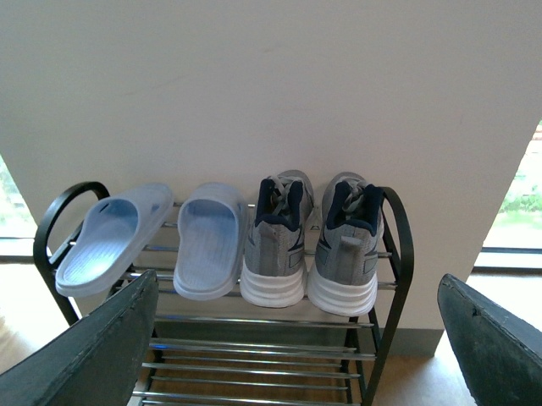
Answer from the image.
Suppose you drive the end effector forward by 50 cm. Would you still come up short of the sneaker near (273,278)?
No

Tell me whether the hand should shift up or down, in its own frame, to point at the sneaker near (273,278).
Down

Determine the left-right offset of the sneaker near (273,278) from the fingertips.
Left 0.6 cm

